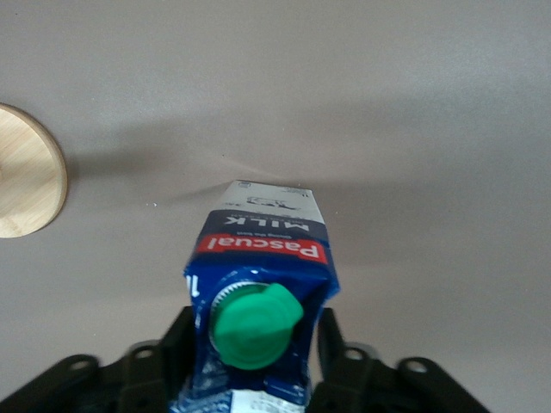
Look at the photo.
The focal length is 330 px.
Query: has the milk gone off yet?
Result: can't tell from a photo
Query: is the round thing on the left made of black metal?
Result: no, it looks like light wood
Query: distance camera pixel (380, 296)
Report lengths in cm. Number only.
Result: 34.3
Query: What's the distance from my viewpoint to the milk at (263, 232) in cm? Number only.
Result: 16.3
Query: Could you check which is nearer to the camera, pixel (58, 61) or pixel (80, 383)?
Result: pixel (80, 383)
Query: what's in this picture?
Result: a blue pascual milk carton with a green cap sits between black gripper fingers over a plain grey surface, with part of a round wooden object at the left edge.
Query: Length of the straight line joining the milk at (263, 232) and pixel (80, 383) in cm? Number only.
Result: 9.2
